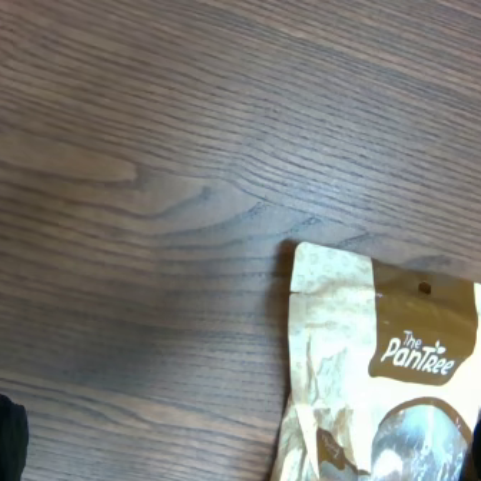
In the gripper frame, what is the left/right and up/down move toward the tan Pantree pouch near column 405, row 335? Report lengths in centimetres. Move the gripper 8 cm right and 7 cm down.
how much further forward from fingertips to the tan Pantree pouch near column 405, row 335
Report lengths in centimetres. About 12 cm along the axis.
